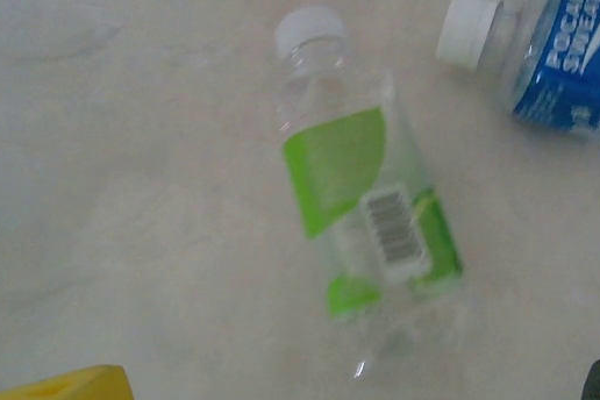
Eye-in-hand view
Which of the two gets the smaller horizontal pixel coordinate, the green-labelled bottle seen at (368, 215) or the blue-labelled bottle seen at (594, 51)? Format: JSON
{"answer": "the green-labelled bottle"}
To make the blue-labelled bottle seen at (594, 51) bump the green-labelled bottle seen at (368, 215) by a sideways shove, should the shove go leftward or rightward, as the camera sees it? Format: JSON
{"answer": "leftward"}
